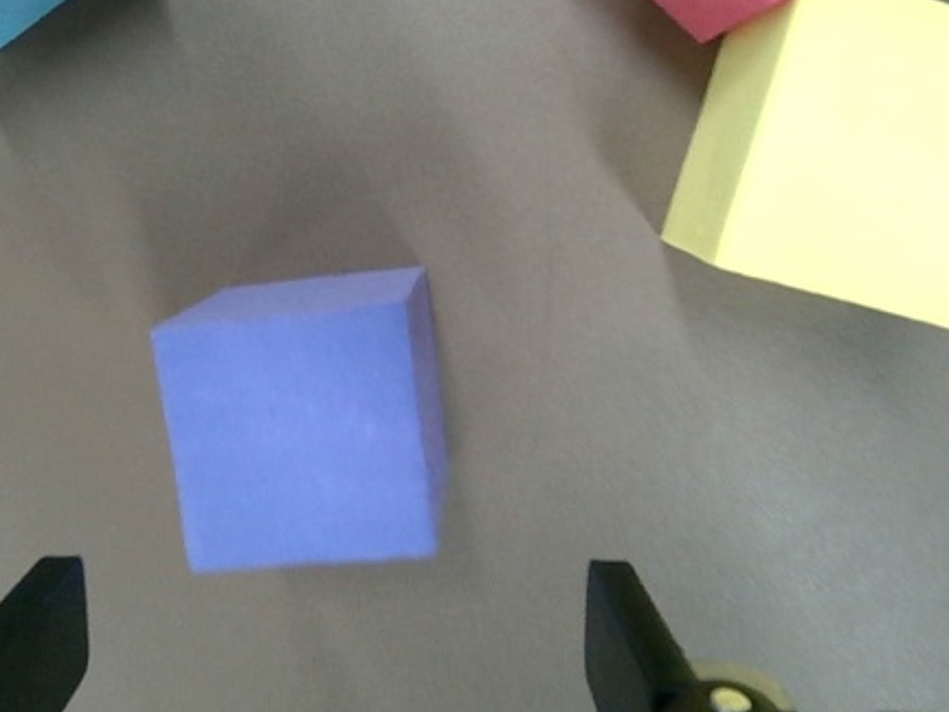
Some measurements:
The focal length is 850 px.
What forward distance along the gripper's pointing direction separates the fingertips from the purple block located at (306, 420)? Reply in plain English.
Looking down the gripper's axis, the fingertips are behind the purple block located at (306, 420) by 3.3 centimetres.
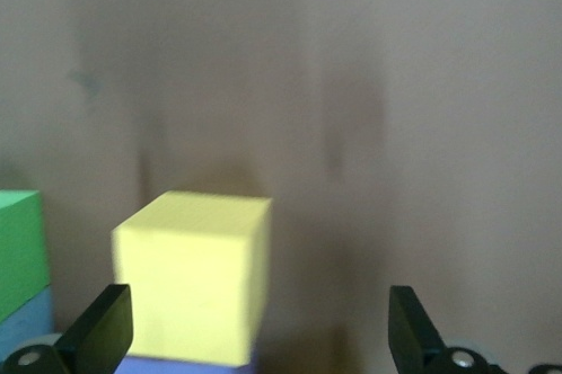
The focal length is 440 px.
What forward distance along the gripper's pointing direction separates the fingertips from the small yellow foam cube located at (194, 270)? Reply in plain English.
Looking down the gripper's axis, the fingertips are behind the small yellow foam cube located at (194, 270) by 2.6 centimetres.
